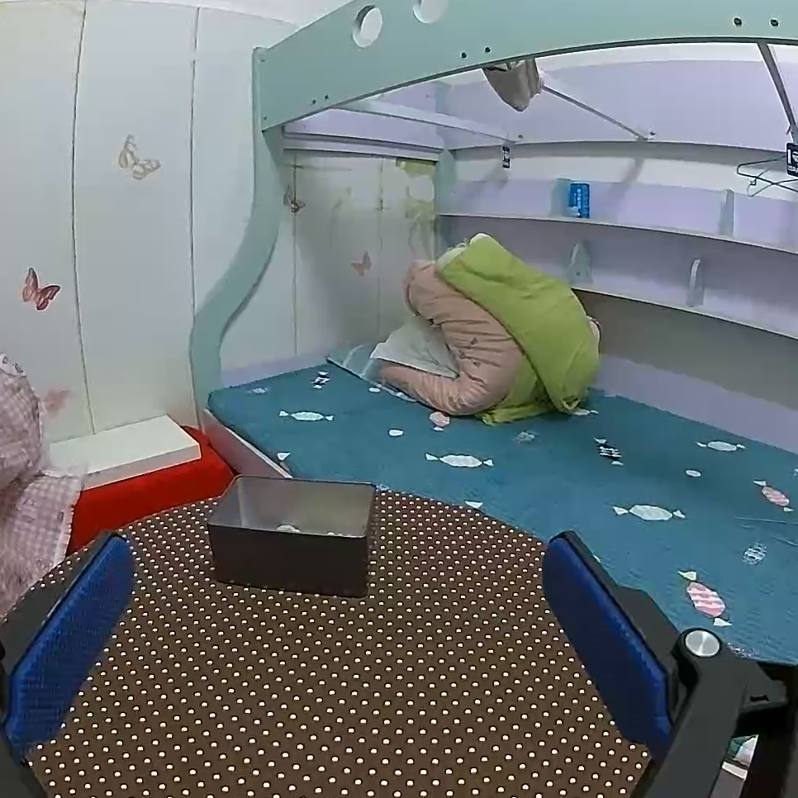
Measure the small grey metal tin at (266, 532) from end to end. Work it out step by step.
True size ≈ 14.2 cm
Edge pixels: (207, 528), (370, 541)
Apparent size = √((370 - 207)² + (541 - 528)²) = 164 px
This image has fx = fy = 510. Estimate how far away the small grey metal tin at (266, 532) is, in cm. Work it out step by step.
Distance from the camera = focal length · true size / apparent size = 510 · 14.2 / 164 = 44.2 cm
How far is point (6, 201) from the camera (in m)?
1.214
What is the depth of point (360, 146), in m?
1.827
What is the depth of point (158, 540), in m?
0.515
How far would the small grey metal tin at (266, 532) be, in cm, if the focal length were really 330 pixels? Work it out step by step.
Distance from the camera = focal length · true size / apparent size = 330 · 14.2 / 164 = 28.6 cm
